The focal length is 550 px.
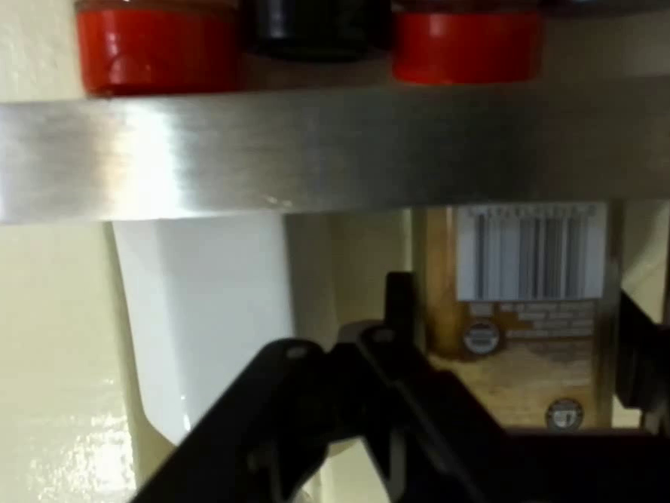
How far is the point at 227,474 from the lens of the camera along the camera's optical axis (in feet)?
0.282

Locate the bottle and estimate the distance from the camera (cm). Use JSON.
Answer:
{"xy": [524, 351], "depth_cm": 12.9}

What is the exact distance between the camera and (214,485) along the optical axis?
0.276ft

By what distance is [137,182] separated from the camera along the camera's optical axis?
0.396 ft

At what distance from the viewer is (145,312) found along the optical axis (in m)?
0.159

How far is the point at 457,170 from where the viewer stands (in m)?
0.114

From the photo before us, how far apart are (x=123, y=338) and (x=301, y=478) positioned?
11.1 cm

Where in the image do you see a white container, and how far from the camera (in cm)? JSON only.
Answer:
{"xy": [211, 307], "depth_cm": 14.9}

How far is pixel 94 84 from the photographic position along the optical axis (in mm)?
159

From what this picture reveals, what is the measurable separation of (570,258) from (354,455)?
134 millimetres

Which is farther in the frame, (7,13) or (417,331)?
(7,13)

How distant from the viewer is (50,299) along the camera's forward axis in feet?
0.661

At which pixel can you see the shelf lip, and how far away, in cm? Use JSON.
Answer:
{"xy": [362, 151], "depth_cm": 11.5}

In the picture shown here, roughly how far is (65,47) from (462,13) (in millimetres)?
125

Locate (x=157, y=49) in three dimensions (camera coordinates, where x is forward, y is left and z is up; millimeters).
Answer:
(154, 47, 54)

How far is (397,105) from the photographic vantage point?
0.370 feet

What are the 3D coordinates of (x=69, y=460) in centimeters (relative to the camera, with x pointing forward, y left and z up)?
(21.4, 9.6, -7.6)

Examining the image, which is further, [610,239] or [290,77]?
[290,77]

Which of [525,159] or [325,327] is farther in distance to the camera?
[325,327]

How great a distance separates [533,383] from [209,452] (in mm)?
79
